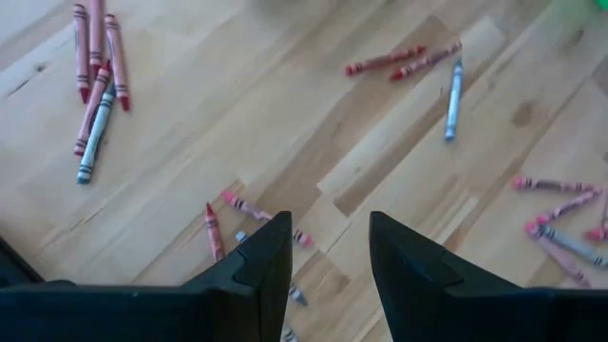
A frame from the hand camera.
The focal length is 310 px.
To move the grey-white crayon at (104, 108) onto the spot of the red crayon at (397, 56) by the shortest path, which way does it go in the image, left or right? right
Which side of the red crayon at (397, 56), right or left from the camera's view, can a gripper come in from sideways with no risk of bumping the grey-white crayon at (104, 108)? right
If the image is read out row by row starting from the top, is the grey-white crayon at (104, 108) reached before the red crayon at (397, 56)? no
